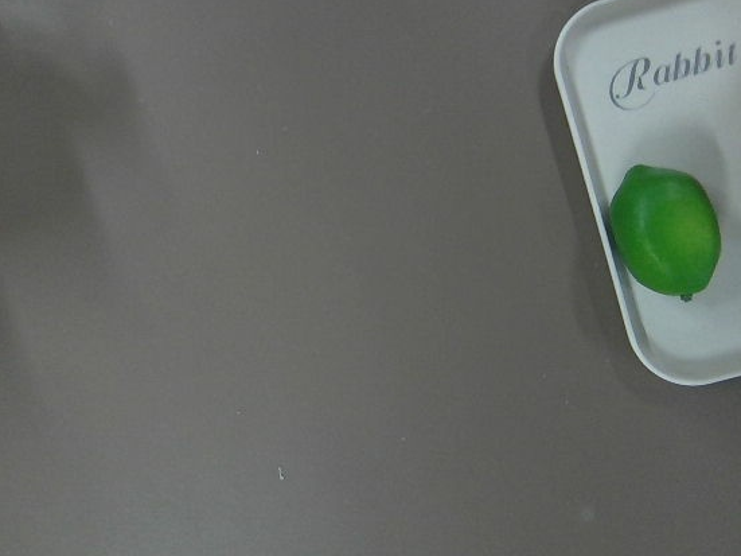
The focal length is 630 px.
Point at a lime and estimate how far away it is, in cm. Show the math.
Location: (665, 230)
Endpoints: (649, 288), (681, 171)
Apparent span = sqrt((681 - 649)^2 + (288 - 171)^2) = 121 px
True span ≈ 6.1 cm
Distance = focal length * true span / apparent span = 630 * 6.1 / 121 = 31.8 cm
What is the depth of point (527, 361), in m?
0.361
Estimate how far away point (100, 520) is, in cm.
37.5
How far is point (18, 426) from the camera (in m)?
0.377
